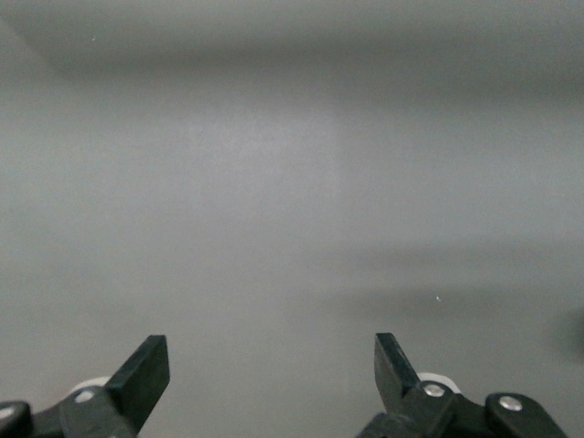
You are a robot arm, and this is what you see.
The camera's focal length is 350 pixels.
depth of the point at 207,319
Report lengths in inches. 21.4 in
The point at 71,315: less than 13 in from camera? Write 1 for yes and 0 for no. 0
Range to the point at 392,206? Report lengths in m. 0.497 m
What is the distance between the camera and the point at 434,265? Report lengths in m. 0.501 m
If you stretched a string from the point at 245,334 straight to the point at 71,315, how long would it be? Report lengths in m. 0.287 m
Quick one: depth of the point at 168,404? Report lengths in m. 0.568 m
